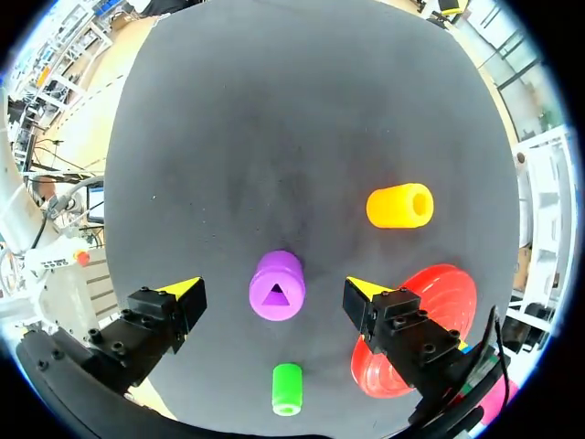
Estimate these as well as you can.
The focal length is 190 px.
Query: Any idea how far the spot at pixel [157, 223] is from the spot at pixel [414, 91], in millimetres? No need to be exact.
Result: 296
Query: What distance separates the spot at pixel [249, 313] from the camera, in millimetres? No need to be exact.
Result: 144
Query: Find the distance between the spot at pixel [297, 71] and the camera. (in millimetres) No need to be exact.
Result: 150
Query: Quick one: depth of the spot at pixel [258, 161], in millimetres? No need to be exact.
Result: 148
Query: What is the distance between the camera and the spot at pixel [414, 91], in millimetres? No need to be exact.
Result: 143
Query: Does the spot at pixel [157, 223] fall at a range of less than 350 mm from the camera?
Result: yes
